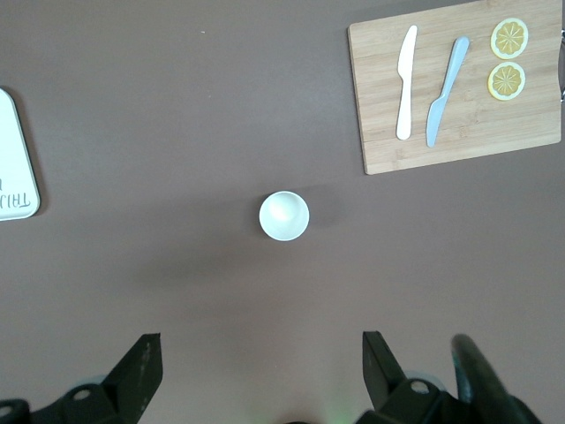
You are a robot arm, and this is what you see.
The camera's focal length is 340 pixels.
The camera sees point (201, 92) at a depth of 22.1 inches.
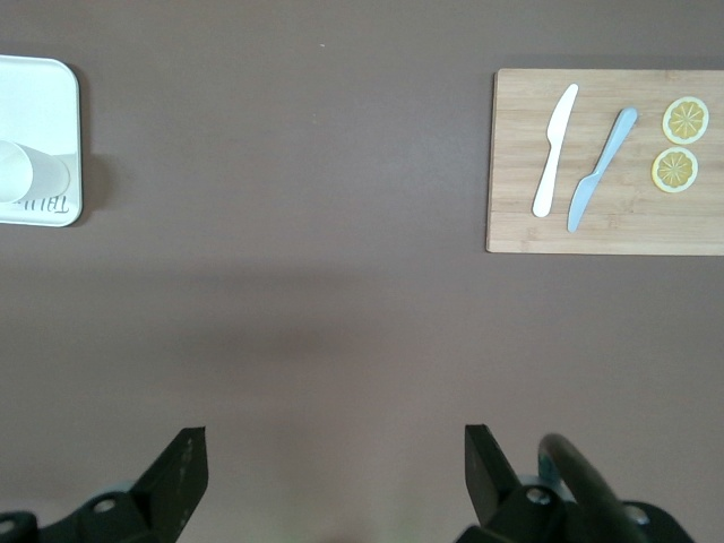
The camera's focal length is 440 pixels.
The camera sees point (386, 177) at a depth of 23.6 inches.
